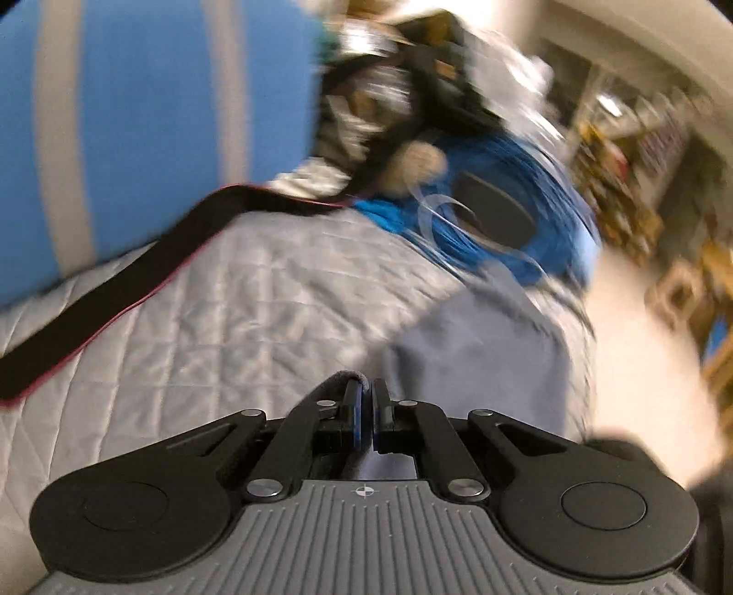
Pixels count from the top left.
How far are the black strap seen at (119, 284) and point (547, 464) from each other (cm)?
Somewhere around 36 cm.
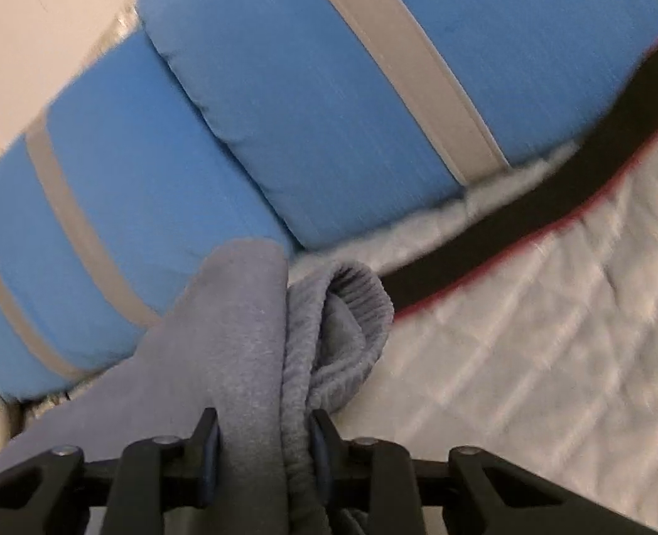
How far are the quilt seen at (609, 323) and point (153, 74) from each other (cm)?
Somewhere around 44 cm.
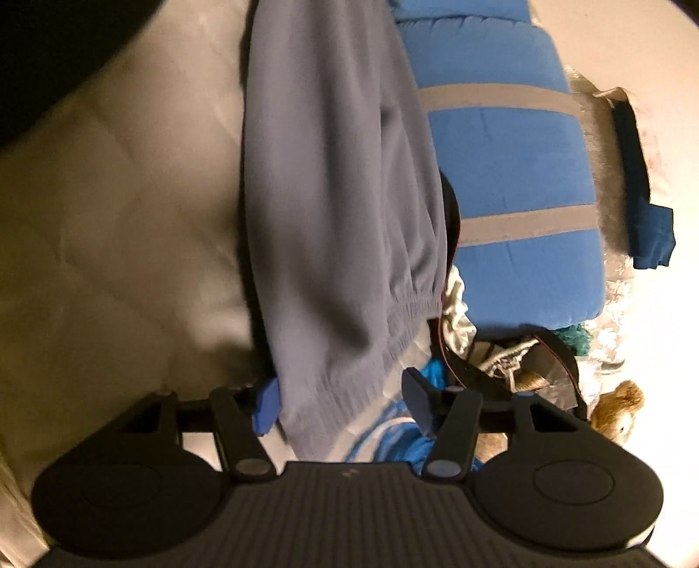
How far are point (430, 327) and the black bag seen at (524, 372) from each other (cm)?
Somewhere around 20 cm.
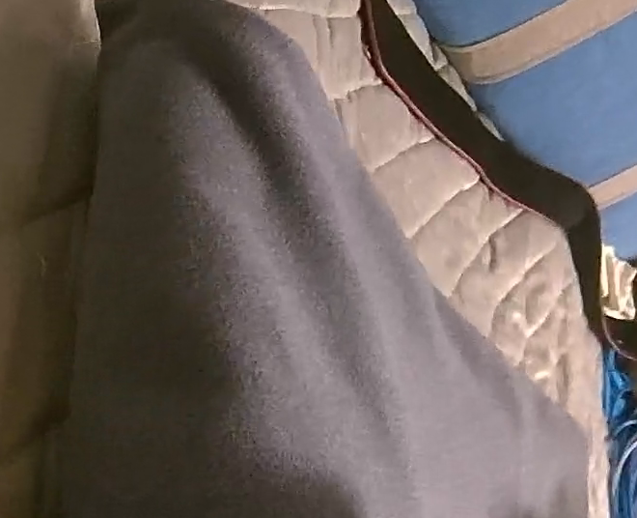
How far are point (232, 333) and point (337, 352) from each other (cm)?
Somewhere around 3 cm.
